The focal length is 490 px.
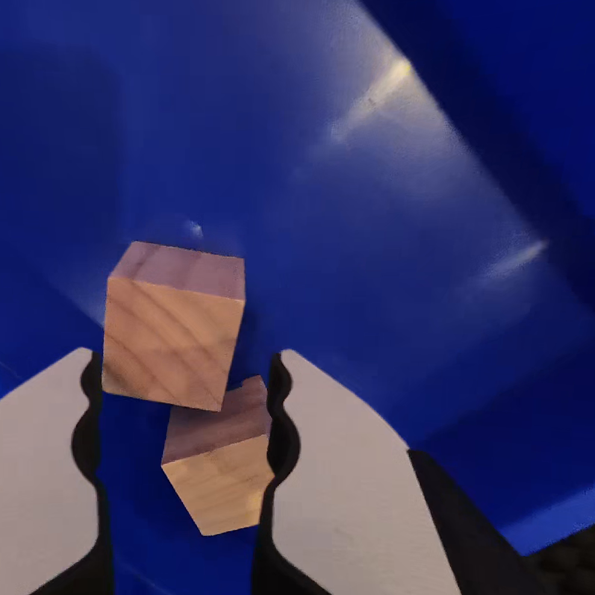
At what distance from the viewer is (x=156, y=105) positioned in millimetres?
154

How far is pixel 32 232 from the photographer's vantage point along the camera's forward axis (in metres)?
0.161

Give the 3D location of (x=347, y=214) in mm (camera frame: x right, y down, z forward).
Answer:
(14, -24, 172)

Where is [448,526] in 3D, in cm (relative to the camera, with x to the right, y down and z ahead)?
(2.3, 3.7, 7.9)

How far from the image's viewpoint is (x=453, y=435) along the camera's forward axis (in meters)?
0.204

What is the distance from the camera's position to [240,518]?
0.539 feet

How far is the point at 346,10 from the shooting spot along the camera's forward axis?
154mm

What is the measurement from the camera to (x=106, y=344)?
0.134 meters

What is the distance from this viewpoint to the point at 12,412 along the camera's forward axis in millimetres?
86

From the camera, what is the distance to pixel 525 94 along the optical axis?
15.6cm

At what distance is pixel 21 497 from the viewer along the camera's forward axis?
6.7 cm
